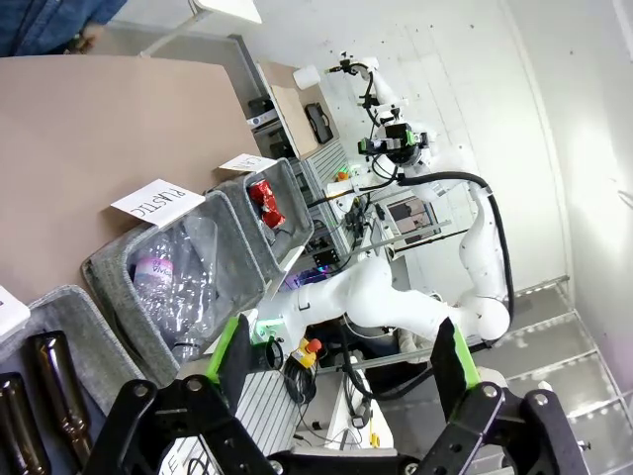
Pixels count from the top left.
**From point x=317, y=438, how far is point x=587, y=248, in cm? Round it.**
Approx. 324 centimetres

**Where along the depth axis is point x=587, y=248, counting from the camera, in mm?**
Approx. 2817 millimetres

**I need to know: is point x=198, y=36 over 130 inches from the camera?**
No

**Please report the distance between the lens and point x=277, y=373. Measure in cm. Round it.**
Approx. 104 centimetres

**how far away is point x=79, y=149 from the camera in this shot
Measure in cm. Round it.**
Approx. 46 centimetres

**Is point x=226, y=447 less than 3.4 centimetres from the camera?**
No

